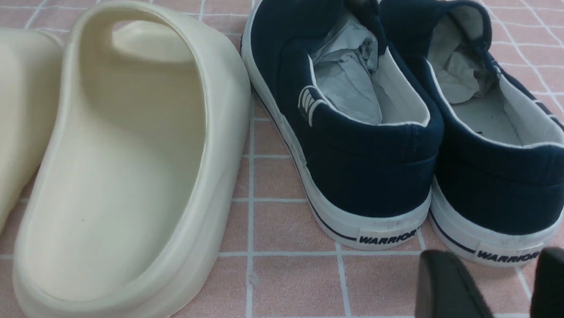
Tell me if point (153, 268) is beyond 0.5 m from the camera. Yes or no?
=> No.
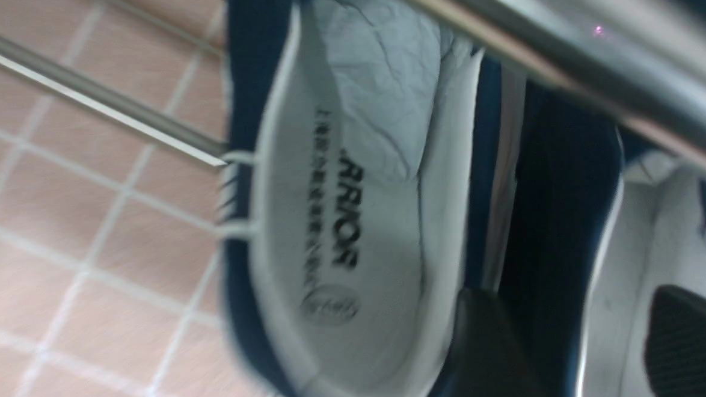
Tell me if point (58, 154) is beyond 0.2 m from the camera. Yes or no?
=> Yes.
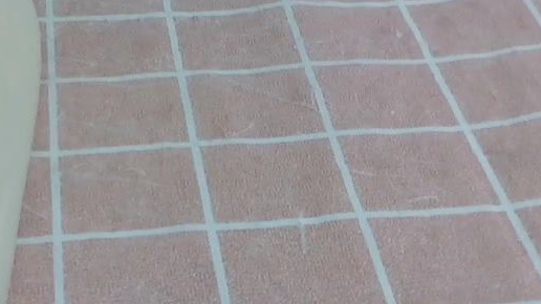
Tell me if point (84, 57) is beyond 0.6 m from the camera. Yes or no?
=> No.
